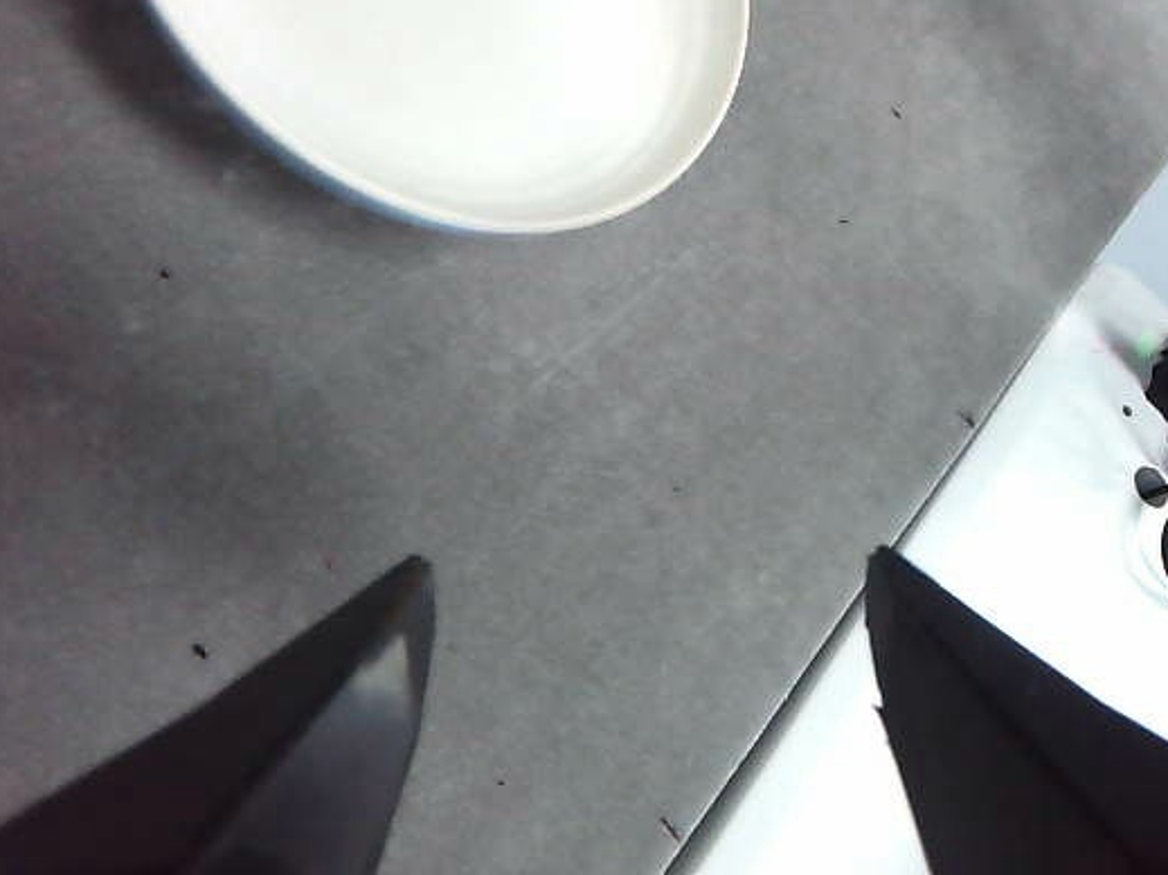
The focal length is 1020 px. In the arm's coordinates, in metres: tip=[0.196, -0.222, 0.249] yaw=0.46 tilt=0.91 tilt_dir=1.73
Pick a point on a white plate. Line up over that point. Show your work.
White plate: at (469, 3)
Where the gripper would land: (393, 771)
Offset right in the image ≈ -0.010 m (as if seen from straight overhead; perspective puts the point's pixel right of the landing spot)
Offset up in the image ≈ 0.250 m
Image right, in the arm's axes = (cos(yaw), sin(yaw)) = (cos(0.46), sin(0.46)) = (0.896, 0.444)
Image up, in the arm's axes = (-sin(yaw), cos(yaw)) = (-0.444, 0.896)
Move = offset right × image right + offset up × image up = -0.010 × (0.896, 0.444) + 0.250 × (-0.444, 0.896) = (-0.120, 0.220) m
Target = tip + move = (0.196, -0.222) + (-0.120, 0.220) = (0.076, -0.002) m
Distance to move = √((-0.120)² + 0.220²) = 0.251 m
Lined up to begin with (within 0.02 m)? 0.251 ≥ 0.02, so no
